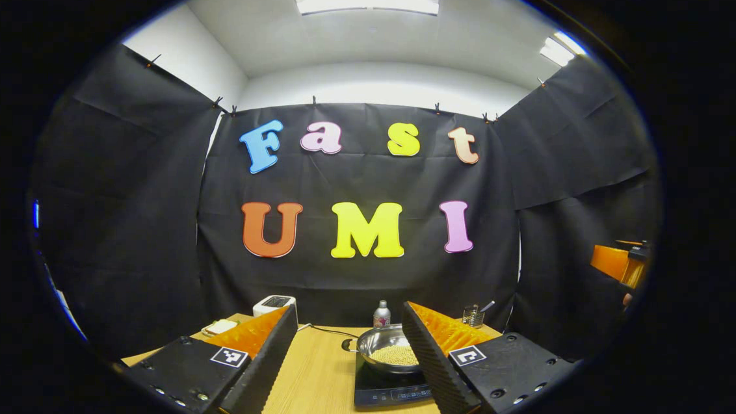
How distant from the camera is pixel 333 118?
3.612ft

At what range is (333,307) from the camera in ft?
2.840

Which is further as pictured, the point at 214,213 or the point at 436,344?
the point at 214,213

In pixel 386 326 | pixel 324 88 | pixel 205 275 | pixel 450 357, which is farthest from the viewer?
pixel 324 88

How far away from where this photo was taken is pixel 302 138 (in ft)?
3.444

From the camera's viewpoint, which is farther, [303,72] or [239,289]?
[303,72]

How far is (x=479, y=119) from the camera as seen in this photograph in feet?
3.885

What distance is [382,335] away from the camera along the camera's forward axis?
1.562 ft

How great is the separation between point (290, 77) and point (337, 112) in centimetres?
118.3

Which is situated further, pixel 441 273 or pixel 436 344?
pixel 441 273

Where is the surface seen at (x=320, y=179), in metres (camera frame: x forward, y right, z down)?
(1.013, -0.234, -0.161)

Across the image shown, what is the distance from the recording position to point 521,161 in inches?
40.17

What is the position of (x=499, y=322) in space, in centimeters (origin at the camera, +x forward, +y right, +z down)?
(76.3, 71.1, 66.9)

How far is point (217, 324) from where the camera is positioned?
1.585ft

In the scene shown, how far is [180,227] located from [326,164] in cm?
83.3

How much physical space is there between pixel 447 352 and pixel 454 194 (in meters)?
1.091

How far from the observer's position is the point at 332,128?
3.562ft

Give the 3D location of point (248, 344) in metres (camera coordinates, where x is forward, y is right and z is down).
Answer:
(0.072, -0.062, 0.081)

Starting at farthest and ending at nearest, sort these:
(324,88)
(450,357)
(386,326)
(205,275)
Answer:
(324,88), (205,275), (386,326), (450,357)

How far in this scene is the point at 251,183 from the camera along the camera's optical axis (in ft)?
3.135

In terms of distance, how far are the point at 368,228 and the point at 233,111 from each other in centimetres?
124.4

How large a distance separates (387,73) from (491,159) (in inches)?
56.25

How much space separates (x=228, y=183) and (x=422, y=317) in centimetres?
114.4
